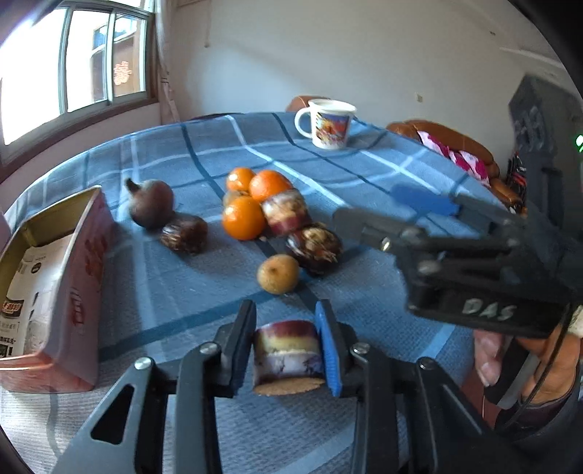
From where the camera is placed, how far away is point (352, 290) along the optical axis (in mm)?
153

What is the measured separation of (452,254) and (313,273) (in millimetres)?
108

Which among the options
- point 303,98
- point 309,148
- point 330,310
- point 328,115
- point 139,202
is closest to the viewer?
point 330,310

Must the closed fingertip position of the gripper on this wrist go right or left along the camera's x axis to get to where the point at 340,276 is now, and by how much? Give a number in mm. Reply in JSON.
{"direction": "right", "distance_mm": 42}

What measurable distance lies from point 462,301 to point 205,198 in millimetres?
250

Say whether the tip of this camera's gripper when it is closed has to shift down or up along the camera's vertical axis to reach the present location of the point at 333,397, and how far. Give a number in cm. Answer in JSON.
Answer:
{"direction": "down", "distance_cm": 4.3}

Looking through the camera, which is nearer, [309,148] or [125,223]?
[125,223]

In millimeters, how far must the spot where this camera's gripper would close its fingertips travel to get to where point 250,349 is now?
36

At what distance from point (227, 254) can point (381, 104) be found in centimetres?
278.6

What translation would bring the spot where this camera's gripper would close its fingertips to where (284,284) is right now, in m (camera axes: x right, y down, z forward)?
(0.000, -0.013, 0.007)

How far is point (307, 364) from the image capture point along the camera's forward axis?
0.282 feet

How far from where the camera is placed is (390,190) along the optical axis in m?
0.292

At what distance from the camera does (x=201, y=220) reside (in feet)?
0.562

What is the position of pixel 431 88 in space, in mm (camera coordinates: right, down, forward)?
(1858, -2040, 1797)

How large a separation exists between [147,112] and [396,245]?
233.1 cm

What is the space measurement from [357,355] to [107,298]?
170 mm

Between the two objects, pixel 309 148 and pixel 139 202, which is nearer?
pixel 139 202

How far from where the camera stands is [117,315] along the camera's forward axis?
4.62 inches

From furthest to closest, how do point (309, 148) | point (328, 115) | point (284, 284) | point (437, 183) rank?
point (309, 148) → point (328, 115) → point (437, 183) → point (284, 284)

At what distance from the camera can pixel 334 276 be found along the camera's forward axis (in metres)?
0.162

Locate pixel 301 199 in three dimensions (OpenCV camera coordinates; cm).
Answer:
(1.3, -3.9, 17.1)

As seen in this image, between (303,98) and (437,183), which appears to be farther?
(303,98)

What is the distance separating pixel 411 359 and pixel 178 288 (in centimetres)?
16.2

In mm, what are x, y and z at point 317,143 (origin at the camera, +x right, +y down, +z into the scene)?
(70, -224, 430)

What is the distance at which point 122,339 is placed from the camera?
0.106 metres

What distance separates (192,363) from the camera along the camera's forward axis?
0.067 meters

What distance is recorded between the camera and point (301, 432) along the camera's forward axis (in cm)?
8.1
